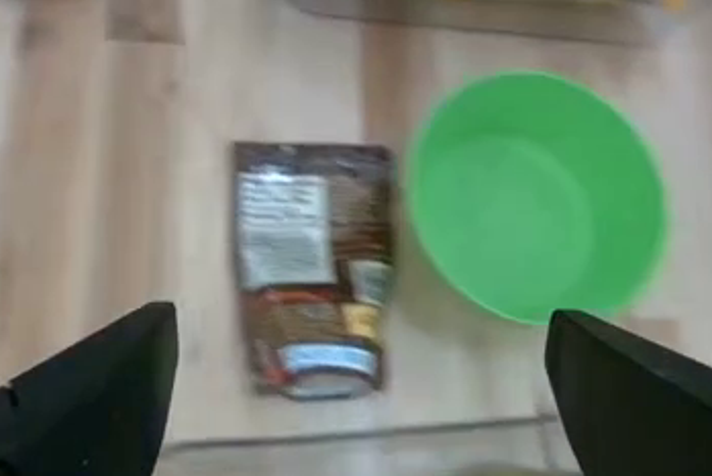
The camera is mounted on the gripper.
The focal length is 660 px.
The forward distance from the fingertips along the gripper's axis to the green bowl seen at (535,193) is 0.225 metres.
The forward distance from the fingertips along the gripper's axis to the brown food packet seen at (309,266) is 0.180 metres.
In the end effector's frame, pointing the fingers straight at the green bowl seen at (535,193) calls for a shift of 0.106 metres to the right and 0.049 metres down.
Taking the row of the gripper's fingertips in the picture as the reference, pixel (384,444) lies below it.
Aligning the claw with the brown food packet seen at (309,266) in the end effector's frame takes 0.009 metres to the left and 0.070 metres down.
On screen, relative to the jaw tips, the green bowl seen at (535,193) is higher.
